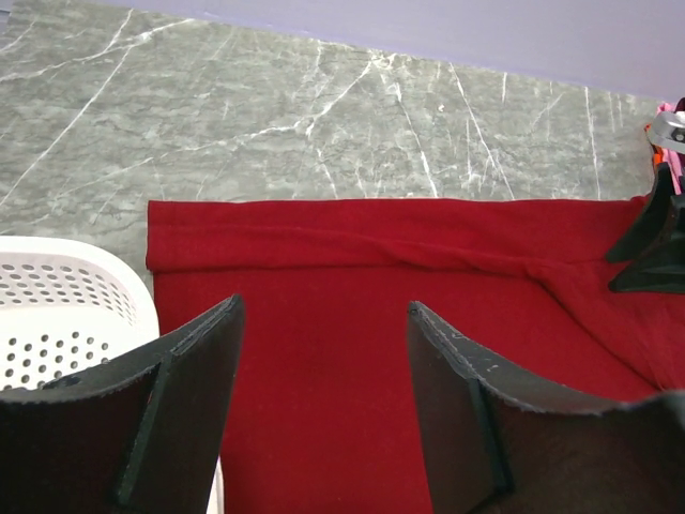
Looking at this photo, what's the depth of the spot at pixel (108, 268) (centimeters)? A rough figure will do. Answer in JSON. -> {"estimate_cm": 28}
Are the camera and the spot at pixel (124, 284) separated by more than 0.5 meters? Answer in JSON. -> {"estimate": false}
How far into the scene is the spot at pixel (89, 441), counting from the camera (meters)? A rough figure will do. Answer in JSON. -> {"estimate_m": 0.06}
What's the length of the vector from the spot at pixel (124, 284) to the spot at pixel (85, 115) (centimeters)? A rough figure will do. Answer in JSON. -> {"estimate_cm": 24}
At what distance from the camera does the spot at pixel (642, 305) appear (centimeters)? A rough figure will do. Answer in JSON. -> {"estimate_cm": 49}
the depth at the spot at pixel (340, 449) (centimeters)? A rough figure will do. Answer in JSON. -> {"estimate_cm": 35}
